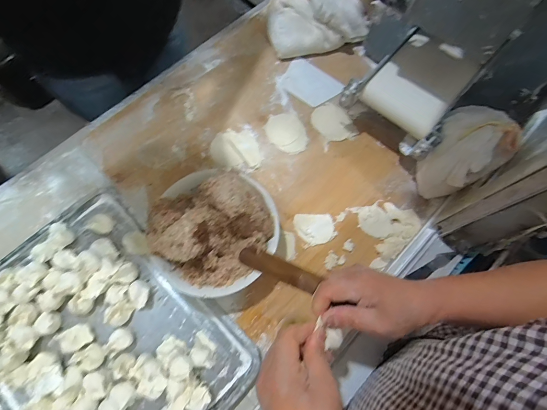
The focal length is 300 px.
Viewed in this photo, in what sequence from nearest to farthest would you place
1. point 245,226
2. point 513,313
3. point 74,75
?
point 513,313 → point 245,226 → point 74,75

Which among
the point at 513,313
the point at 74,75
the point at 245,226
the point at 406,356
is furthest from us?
the point at 74,75

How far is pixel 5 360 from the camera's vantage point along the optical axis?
1.418 ft

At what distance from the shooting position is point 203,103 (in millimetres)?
597

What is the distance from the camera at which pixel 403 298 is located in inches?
11.98

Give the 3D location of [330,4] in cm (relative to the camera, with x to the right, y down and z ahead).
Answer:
(11.2, -39.7, 58.8)

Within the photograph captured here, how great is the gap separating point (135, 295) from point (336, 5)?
65.9 cm

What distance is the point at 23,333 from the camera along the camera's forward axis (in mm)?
460

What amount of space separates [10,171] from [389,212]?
1698mm

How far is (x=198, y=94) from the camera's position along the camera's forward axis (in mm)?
606

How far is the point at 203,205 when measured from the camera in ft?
1.330

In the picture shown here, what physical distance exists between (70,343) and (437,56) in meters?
0.781

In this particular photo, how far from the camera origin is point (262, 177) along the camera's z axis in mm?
553

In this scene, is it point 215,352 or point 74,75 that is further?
point 74,75

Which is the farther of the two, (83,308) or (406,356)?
(83,308)

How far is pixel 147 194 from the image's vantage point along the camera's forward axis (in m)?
0.539

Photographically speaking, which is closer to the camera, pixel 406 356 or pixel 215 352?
pixel 406 356

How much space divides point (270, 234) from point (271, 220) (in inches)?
0.82

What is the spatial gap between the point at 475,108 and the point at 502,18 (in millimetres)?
165

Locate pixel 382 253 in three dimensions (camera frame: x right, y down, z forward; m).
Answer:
(0.181, 0.080, 0.498)

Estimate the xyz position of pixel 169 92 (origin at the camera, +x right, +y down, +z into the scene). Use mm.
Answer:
(-213, -232, 608)

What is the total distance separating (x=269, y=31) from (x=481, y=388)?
672 mm

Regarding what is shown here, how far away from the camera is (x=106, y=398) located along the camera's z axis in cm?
42.7
